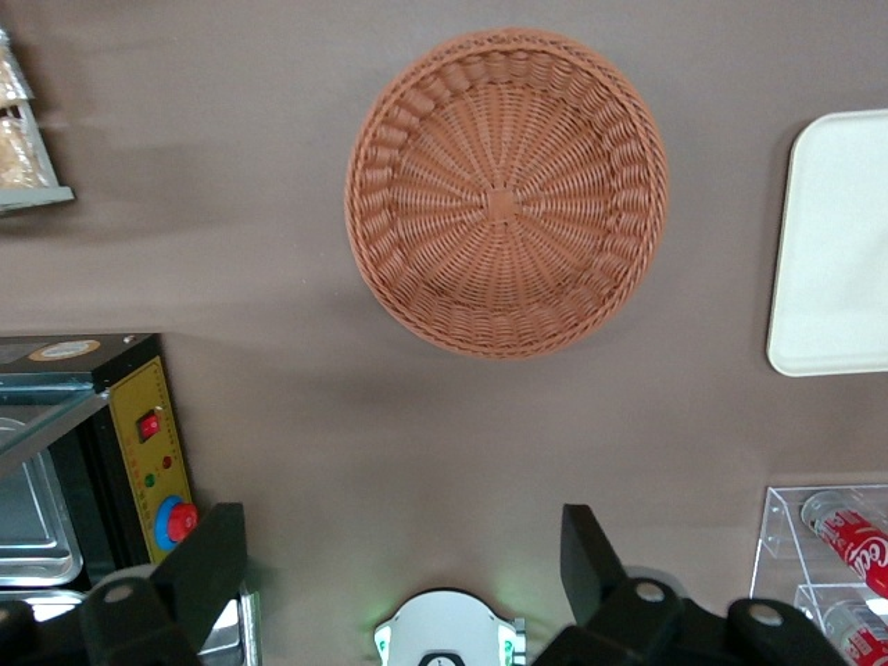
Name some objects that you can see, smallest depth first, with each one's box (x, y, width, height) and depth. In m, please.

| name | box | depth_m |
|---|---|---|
| gray display rack | [0, 99, 75, 116] | 0.514 |
| round wicker basket | [345, 29, 322, 329] | 0.526 |
| black and yellow oven | [0, 334, 197, 257] | 0.536 |
| red soda bottle | [801, 491, 87, 107] | 0.561 |
| white rectangular tray | [767, 110, 121, 266] | 0.567 |
| clear acrylic box | [751, 484, 137, 146] | 0.674 |

